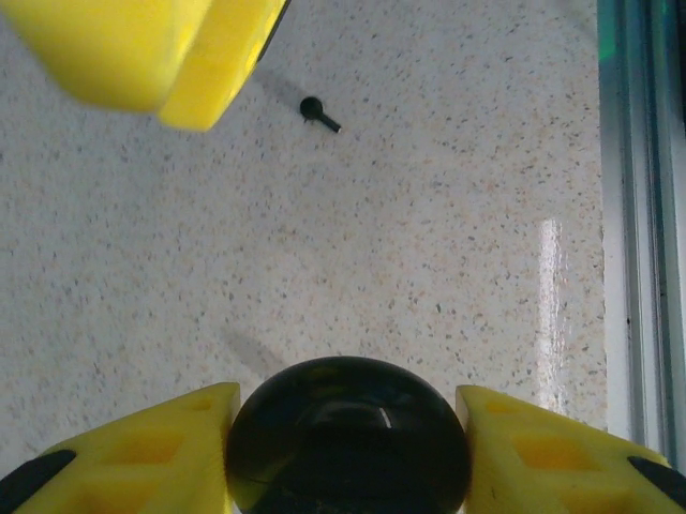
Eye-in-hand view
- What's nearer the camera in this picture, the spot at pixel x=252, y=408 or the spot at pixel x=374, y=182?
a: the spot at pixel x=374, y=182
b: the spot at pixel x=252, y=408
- b
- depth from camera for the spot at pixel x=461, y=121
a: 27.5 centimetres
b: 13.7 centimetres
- a
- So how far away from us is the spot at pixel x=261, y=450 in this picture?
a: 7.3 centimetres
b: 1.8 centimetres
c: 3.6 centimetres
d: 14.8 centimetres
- a
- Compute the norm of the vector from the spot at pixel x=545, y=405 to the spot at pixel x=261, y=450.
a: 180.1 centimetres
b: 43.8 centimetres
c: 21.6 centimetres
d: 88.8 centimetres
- c
